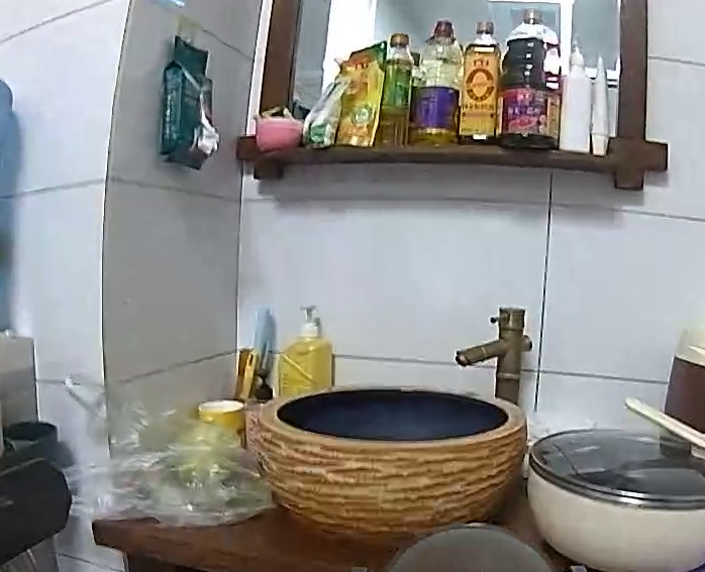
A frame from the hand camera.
What distance separates the spot at pixel [605, 245] from the camera in mm? Just the number.

1020

What distance separates the spot at pixel [223, 414] from the camera in mm? Just the number.

1050

What distance separates the spot at pixel [227, 269] from the camera in mm? Just the number.

1205

What distance separates the spot at pixel [136, 540] from the camera in mm? Just the number.

782

What distance separates the spot at pixel [415, 410] from the camera in mm? Just the number.

1008

What distance separates the spot at pixel [590, 564] from the camera in mm? Just the number.

632

depth of the spot at pixel [587, 104]
(Unit: mm) Just the number.

956

Estimate how far the spot at pixel [415, 410] lies from the spot at pixel [223, 414] in the physical scene. (Unit: mm) Just the number.

333

